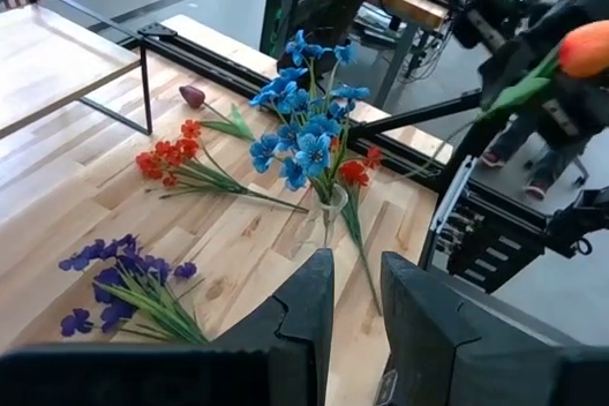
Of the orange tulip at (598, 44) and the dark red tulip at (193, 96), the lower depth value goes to the orange tulip.
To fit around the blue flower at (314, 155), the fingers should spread 2.8 cm.
